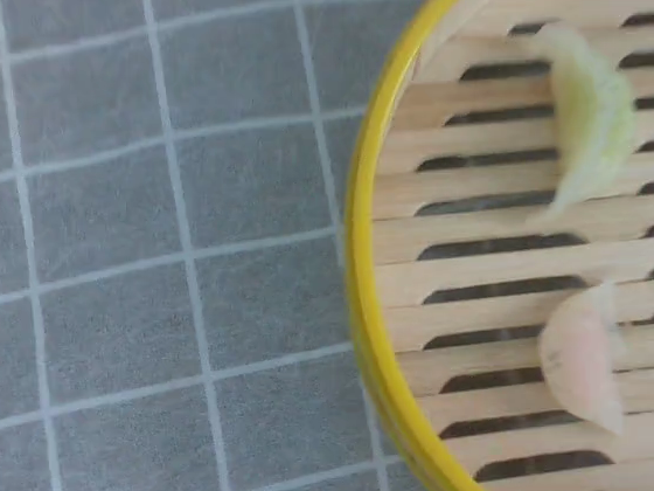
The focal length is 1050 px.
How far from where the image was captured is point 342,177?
362 millimetres

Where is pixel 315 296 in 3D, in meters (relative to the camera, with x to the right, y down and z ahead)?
(-0.004, 0.017, 0.356)

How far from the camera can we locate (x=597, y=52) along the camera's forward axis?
1.093 ft

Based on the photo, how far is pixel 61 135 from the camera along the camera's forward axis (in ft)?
1.20

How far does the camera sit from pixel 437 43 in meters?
0.32

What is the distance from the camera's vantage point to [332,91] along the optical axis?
366mm

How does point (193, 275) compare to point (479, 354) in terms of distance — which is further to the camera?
point (193, 275)

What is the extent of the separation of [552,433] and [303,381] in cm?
8.5

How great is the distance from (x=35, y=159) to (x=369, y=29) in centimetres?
11.8

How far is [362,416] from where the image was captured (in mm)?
349

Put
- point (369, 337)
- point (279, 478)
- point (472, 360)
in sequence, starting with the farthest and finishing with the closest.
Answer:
point (279, 478), point (472, 360), point (369, 337)

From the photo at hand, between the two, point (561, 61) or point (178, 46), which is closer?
point (561, 61)

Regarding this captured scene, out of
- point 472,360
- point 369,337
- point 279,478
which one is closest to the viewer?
point 369,337

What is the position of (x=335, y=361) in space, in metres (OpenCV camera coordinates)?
(0.003, 0.038, 0.352)

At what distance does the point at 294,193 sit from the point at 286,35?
55mm

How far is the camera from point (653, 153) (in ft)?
1.08

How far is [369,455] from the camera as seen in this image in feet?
1.14

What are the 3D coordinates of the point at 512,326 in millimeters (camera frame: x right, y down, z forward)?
(56, 25, 318)

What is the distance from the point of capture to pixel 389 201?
32.2cm

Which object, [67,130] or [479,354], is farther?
[67,130]

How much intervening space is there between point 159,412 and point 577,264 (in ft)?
0.46

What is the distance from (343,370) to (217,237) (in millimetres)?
60

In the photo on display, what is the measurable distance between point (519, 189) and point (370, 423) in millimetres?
91
